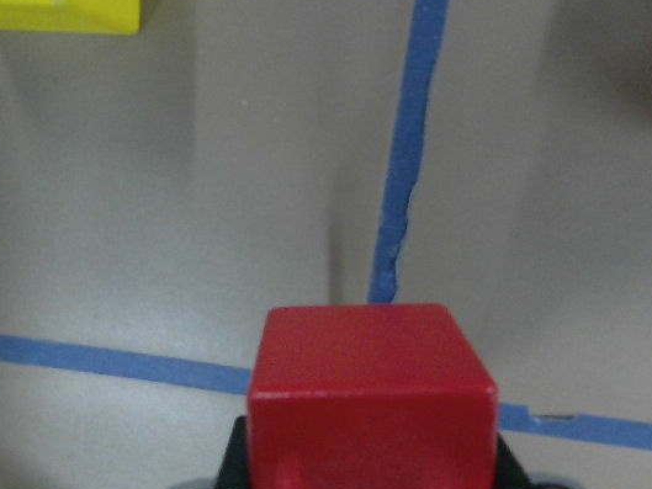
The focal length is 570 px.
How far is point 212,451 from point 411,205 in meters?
0.112

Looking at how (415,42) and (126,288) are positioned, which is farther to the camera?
(126,288)

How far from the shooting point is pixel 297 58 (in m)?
0.174

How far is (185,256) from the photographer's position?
190mm

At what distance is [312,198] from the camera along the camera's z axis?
0.183 m

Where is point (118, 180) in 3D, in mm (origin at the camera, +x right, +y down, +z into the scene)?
(-67, -21, 185)

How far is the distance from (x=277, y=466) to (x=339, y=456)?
0.013m

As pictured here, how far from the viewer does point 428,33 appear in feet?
0.559

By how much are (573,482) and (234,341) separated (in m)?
0.127

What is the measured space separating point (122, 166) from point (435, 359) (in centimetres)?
11.5

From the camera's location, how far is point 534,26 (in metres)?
0.168

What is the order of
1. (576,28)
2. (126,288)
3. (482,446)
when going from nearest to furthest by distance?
(482,446), (576,28), (126,288)

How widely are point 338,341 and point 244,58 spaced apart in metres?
0.090

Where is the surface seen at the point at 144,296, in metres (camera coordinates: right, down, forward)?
(-0.061, 0.018, 0.193)

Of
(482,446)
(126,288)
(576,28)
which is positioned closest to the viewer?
(482,446)

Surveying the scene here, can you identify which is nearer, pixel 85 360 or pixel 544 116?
pixel 544 116

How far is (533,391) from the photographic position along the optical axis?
19.4cm

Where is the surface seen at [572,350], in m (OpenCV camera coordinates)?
(0.081, 0.035, 0.190)

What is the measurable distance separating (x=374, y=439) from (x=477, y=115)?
102 mm

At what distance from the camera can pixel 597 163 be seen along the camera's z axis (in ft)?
0.578

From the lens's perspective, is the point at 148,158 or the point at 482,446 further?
the point at 148,158

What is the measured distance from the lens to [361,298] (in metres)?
0.190

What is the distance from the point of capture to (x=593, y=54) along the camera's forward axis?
16.9cm
